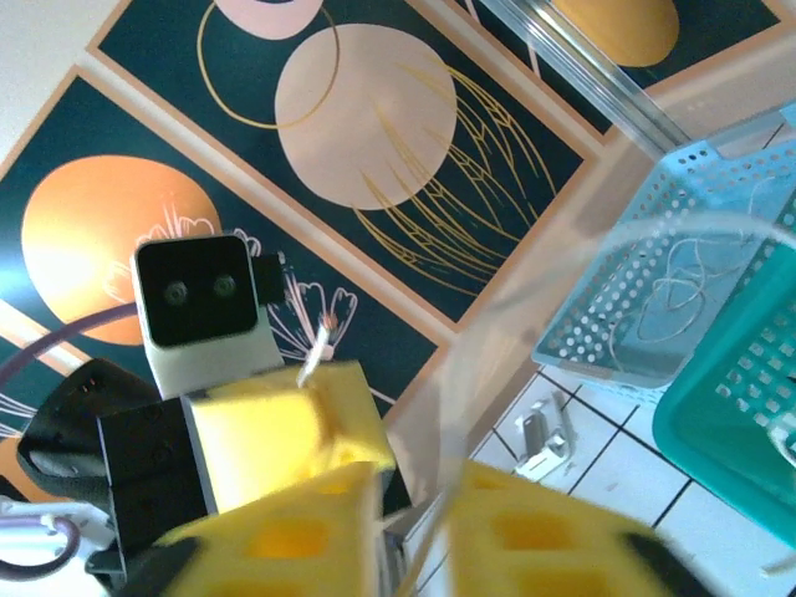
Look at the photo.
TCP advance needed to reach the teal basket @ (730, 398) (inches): 7
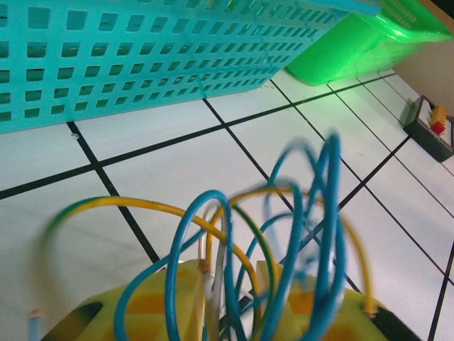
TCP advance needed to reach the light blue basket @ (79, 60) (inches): 2
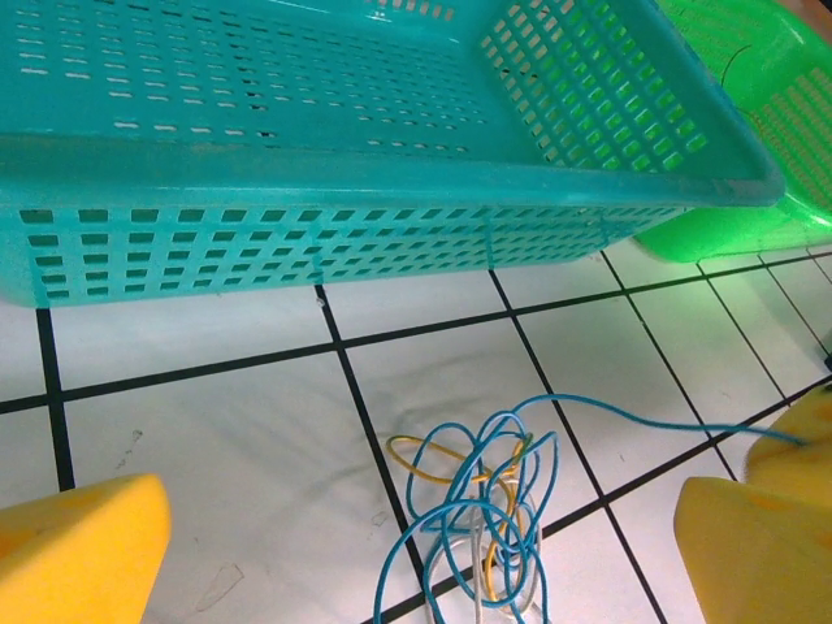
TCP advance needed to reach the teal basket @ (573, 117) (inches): 11
